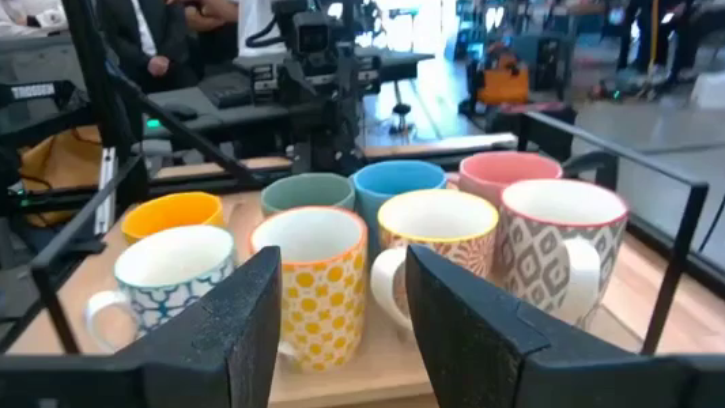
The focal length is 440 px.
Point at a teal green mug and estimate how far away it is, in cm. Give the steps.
Position in the image: (308, 189)
Endpoints: (261, 196), (354, 190)
Size in pixels = √((354 − 261)² + (196 − 190)²) = 93 px
Real size ≈ 9.1 cm
Distance from the camera = focal length × real size / size in pixels = 440 × 9.1 / 93 = 43.1 cm
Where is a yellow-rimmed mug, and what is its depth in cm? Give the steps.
Position in the image: (317, 235)
Endpoints: (308, 207), (308, 370)
Size in pixels = 370 − 207 = 163 px
Real size ≈ 12.7 cm
Distance from the camera = focal length × real size / size in pixels = 440 × 12.7 / 163 = 34.3 cm
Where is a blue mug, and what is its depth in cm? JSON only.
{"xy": [386, 178], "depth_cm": 46.6}
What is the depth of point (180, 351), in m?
0.058
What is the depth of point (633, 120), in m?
3.845
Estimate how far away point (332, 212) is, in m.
0.355
